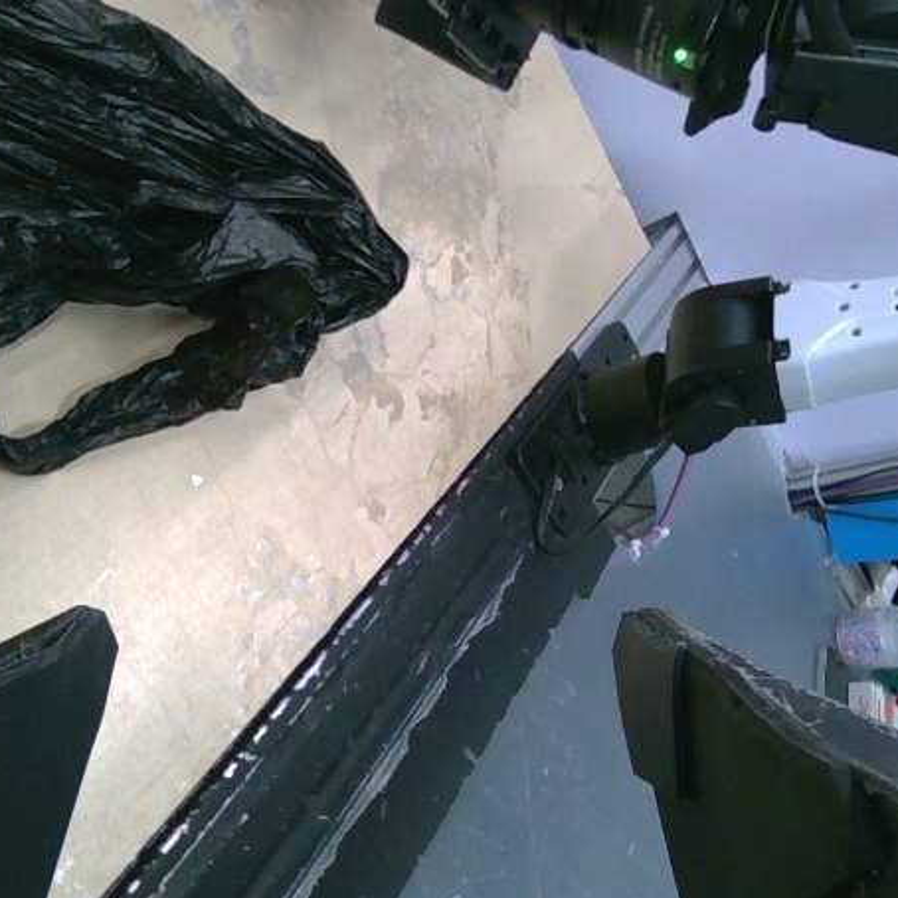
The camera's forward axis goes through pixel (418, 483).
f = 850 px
Please report the offset of the black strip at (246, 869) from the fingertips as a signed x, y, z triple in mm along the camera axes x right, y up, z backward.
Answer:
(-64, -135, -203)
